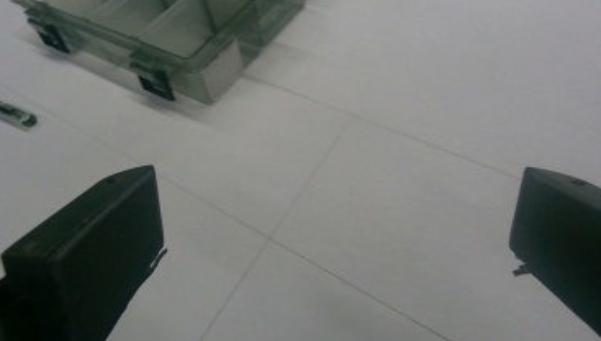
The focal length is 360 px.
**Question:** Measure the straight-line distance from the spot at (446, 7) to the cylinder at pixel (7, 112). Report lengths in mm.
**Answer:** 329 millimetres

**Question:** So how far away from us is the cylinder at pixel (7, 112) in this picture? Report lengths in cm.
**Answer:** 24.4 centimetres

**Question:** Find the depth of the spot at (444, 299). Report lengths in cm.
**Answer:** 16.1 centimetres

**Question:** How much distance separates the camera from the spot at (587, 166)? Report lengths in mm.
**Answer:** 189 millimetres

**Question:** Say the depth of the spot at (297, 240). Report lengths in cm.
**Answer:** 18.2 centimetres

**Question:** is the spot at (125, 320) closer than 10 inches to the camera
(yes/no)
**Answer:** yes

